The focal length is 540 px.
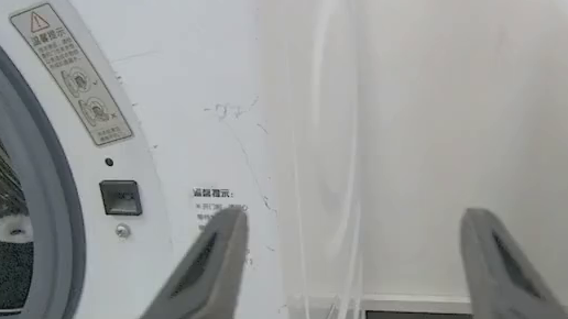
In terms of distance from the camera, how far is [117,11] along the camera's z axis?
276 mm

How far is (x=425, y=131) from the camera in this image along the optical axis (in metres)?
0.79

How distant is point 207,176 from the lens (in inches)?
11.62

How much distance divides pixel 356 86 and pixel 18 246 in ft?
1.41

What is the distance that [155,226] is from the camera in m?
0.34

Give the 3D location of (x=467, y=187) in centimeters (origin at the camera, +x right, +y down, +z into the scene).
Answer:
(27.8, 4.2, 80.0)

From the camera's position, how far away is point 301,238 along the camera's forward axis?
345 mm

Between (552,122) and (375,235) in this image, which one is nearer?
(552,122)

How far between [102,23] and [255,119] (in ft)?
0.29

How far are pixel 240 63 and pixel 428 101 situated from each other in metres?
0.55

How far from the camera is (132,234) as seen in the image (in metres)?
0.34

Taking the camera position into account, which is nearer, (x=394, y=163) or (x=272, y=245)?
(x=272, y=245)

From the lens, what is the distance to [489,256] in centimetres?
9.2

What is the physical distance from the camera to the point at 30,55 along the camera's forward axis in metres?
0.32

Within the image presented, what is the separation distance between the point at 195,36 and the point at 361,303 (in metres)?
0.68

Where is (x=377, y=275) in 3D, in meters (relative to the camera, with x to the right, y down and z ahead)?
(0.157, 0.195, 0.896)

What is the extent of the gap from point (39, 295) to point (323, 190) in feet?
0.71

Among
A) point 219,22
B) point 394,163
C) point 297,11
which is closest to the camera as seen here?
point 219,22

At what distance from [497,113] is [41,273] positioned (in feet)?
2.02

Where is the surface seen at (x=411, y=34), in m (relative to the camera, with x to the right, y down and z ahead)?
(0.176, -0.173, 0.745)

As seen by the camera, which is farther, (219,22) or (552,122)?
(552,122)

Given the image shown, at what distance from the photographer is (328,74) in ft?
1.61

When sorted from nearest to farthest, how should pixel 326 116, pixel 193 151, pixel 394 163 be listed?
pixel 193 151
pixel 326 116
pixel 394 163
